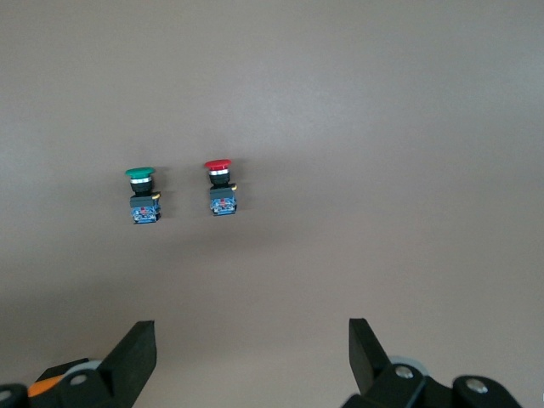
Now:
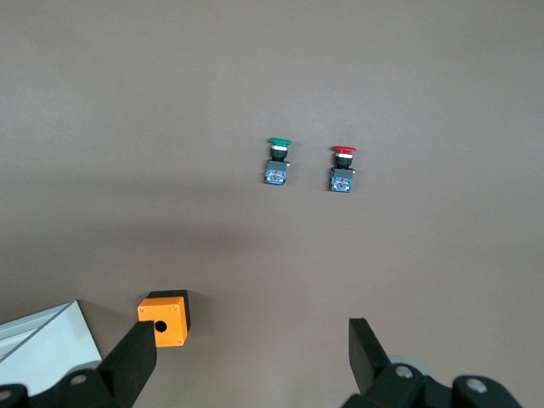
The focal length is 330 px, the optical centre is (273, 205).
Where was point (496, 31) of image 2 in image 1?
out of view
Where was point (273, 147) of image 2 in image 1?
[132, 181]
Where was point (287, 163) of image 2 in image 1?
[155, 195]
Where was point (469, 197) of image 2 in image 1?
[383, 185]
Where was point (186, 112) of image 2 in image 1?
[22, 160]
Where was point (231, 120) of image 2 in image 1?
[78, 158]
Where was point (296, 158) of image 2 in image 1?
[167, 185]
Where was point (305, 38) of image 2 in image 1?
[138, 42]
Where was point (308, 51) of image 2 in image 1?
[146, 56]
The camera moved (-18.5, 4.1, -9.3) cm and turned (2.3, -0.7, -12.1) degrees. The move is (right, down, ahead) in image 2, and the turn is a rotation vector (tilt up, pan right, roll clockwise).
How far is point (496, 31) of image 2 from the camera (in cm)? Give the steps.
Same point in image 1: out of view, so can't triangulate
Depth by eye ≈ 55.6 cm
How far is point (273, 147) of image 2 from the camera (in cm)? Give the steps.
Same point in image 1: (132, 181)
Lens distortion: small
With the camera's turn undone = (132, 181) rotated by (-2.3, 0.7, 12.1) degrees = (144, 166)
Disparity in x = 144 − 273 = -129 px
Pixels from centre = 144 − 273 = -129 px
Depth = (focal length × move right − pixels from centre × move ahead) / disparity = (330 × (-18.5) − (-129) × (-9.3)) / (-129) = (-6105 − 1199.7) / (-129) = -7304.7 / (-129) = 56.6 cm
